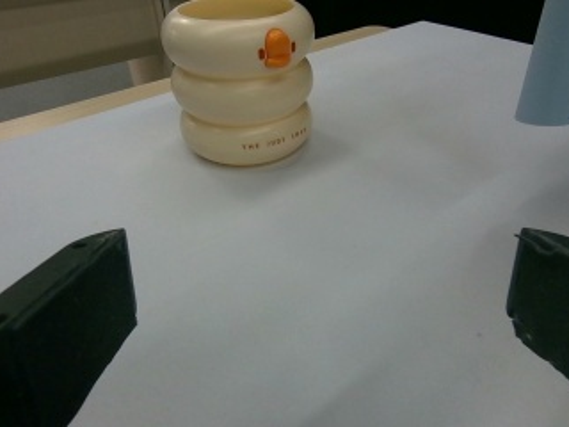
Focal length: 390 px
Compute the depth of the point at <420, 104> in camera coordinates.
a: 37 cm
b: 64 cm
a
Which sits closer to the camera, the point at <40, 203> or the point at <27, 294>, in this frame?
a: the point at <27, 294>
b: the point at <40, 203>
a
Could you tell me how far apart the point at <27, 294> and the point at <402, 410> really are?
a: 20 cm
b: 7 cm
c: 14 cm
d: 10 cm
c
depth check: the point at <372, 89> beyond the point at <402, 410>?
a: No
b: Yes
b
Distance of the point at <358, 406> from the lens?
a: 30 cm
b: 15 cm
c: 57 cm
b
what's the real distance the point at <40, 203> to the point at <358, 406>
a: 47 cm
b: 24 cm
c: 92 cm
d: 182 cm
b
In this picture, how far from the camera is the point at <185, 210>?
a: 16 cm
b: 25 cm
b
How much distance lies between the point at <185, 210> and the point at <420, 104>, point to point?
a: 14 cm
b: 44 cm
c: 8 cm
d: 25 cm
d
